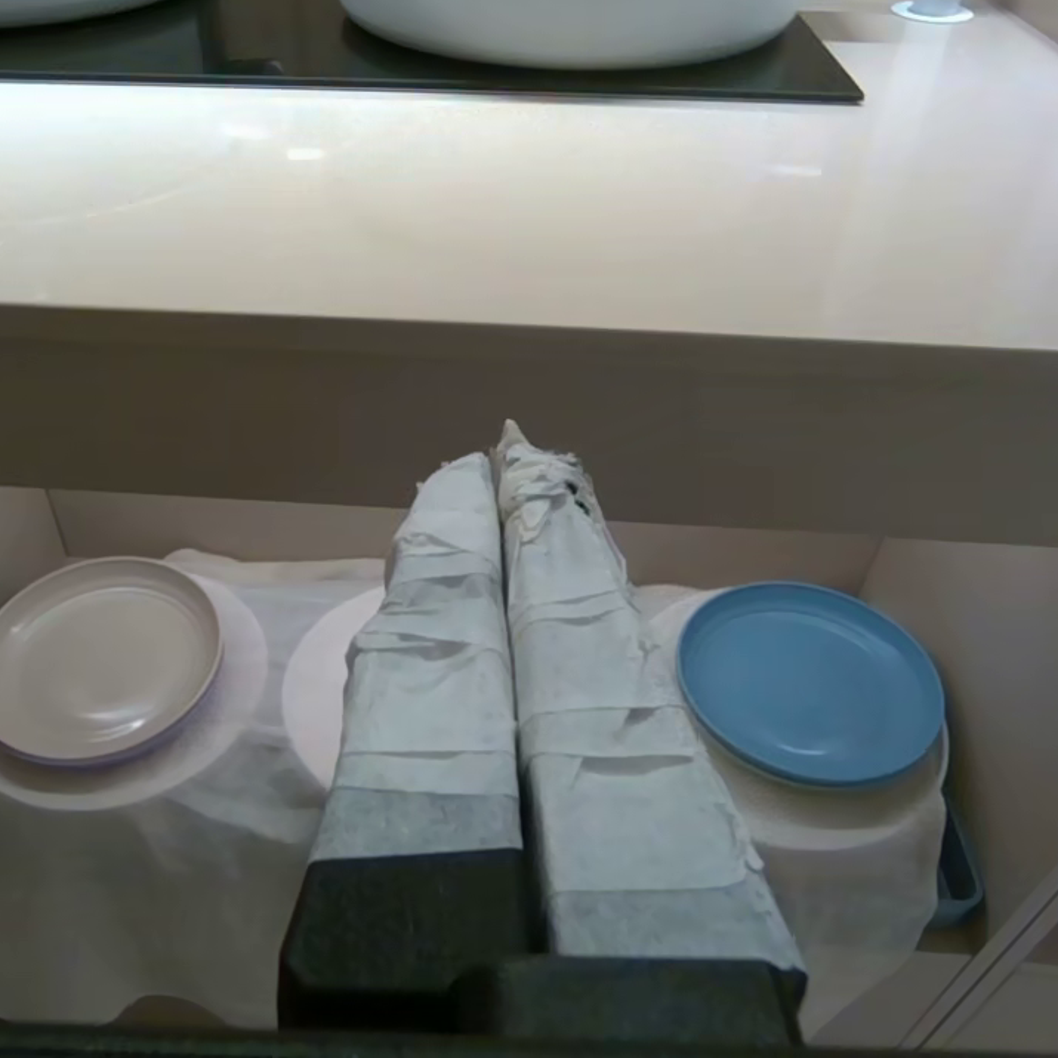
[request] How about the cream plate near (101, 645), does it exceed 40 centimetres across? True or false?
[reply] False
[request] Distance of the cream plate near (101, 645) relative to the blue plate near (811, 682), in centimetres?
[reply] Approx. 55.8 centimetres
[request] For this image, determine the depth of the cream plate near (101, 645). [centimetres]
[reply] Approx. 76.2 centimetres
